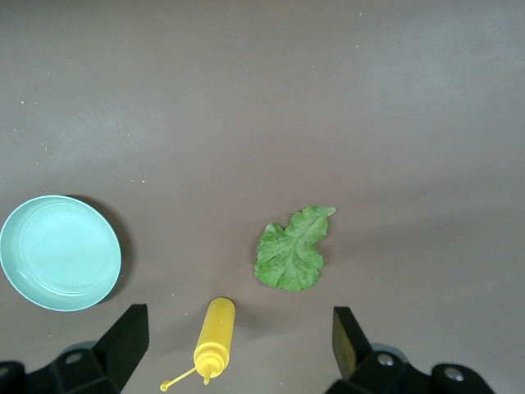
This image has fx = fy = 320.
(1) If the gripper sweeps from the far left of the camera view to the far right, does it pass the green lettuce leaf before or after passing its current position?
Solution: After
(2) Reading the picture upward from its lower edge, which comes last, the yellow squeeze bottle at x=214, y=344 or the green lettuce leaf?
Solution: The green lettuce leaf
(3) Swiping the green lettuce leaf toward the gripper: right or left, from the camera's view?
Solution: Left
